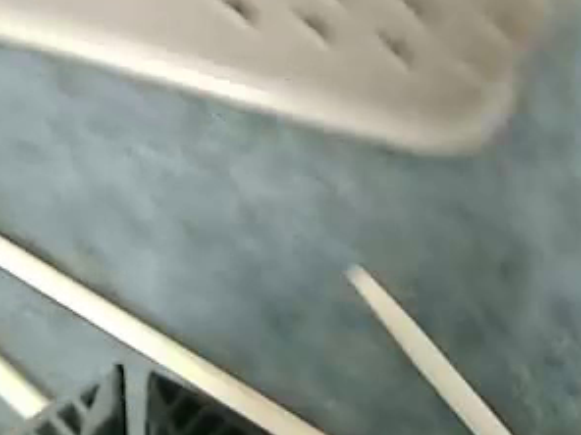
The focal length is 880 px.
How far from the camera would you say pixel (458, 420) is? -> It's 7.2 inches away.
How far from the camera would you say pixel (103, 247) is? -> It's 7.4 inches away.
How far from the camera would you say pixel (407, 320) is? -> It's 7.2 inches away.
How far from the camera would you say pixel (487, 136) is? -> It's 7.9 inches away.
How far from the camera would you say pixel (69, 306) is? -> It's 7.2 inches away.
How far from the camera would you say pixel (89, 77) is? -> It's 7.8 inches away.
